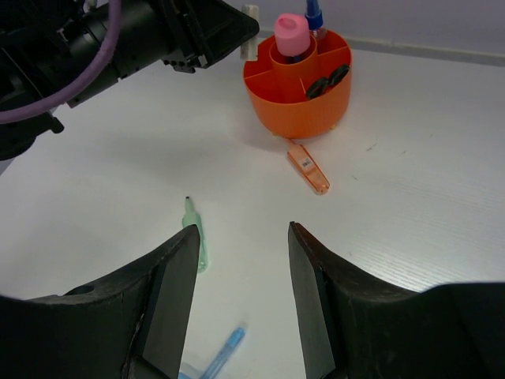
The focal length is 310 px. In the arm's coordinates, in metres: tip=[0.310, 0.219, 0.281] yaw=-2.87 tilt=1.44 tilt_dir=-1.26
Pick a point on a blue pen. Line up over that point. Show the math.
Blue pen: at (226, 353)
Going straight down, the gripper lands at: (305, 321)
Offset right in the image: about -0.093 m
Offset up in the image: about -0.030 m
Image right, in the arm's axes = (cos(yaw), sin(yaw)) = (cos(-2.87), sin(-2.87)) = (-0.963, -0.268)
Image up, in the arm's axes = (-sin(yaw), cos(yaw)) = (0.268, -0.963)
Move = offset right * image right + offset up * image up = -0.093 * (-0.963, -0.268) + (-0.030) * (0.268, -0.963) = (0.082, 0.054) m
Goal = tip + move = (0.310, 0.219) + (0.082, 0.054) = (0.392, 0.273) m
Length of the move = sqrt(0.082^2 + 0.054^2) = 0.098 m
Lined up before moving (within 0.02 m)? 0.098 >= 0.02, so no
